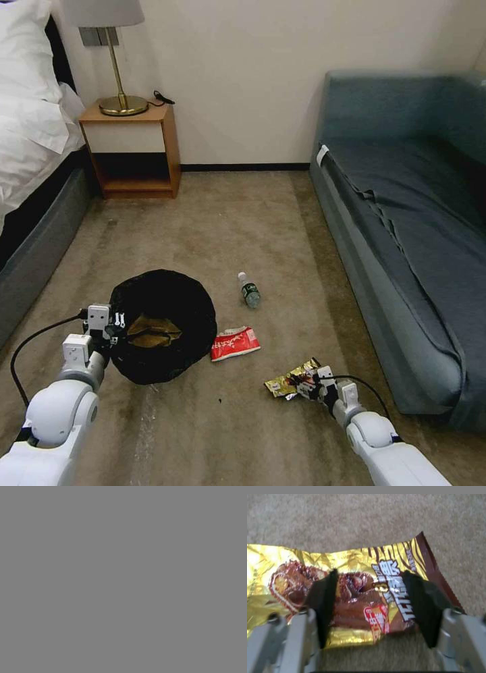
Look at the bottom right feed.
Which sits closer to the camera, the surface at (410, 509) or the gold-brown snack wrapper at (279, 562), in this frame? gold-brown snack wrapper at (279, 562)
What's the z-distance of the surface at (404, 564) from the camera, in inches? 5.0
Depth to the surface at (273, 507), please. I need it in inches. 6.2
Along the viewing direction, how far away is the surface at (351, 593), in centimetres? 11.7
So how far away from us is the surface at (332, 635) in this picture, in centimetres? 10.4
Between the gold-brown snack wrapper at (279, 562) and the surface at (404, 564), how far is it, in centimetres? 11.4
